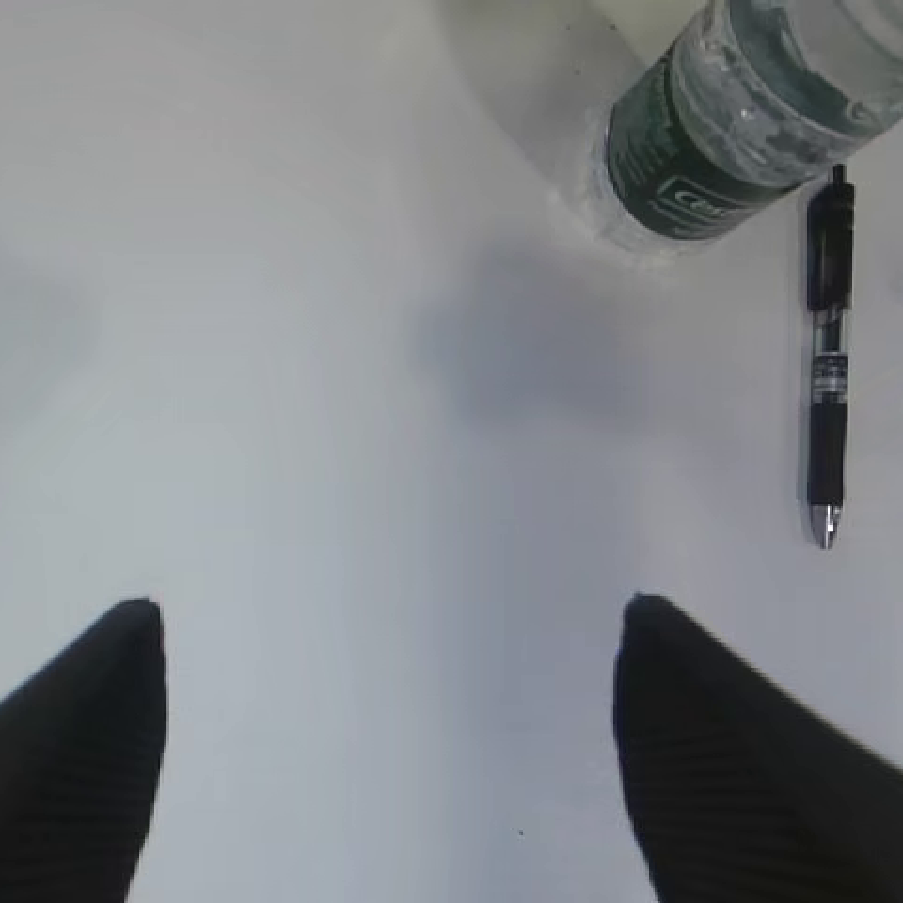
If the pen at (832, 211) gets picked up only if it is not closer to the camera than the bottle at (770, 89), does the pen at (832, 211) get picked up?
Yes
If a spotlight crossed the photo starting at the left edge, would it light the pen at (832, 211) after or before lighting the centre?
After
If I slice the image with a vertical cut through the gripper, which piece, right or left, would not contain the pen at (832, 211)?
Left
